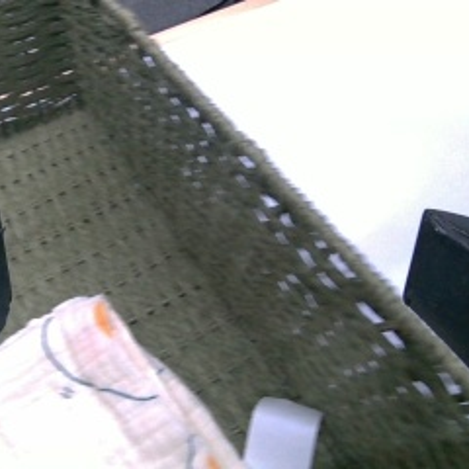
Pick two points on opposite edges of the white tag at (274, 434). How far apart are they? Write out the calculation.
True size ≈ 3.1 cm
Edges: (248, 429), (315, 443)
Size in the image = √((315 - 248)² + (443 - 429)²) = 68 px
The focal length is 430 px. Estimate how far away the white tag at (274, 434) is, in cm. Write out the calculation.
Distance from the camera = focal length × true size / size in the image = 430 × 3.1 / 68 = 19.6 cm
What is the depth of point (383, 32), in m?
0.388
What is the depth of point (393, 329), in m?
0.130
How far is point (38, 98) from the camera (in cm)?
31.7
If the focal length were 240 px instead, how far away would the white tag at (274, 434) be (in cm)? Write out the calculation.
Distance from the camera = focal length × true size / size in the image = 240 × 3.1 / 68 = 10.9 cm
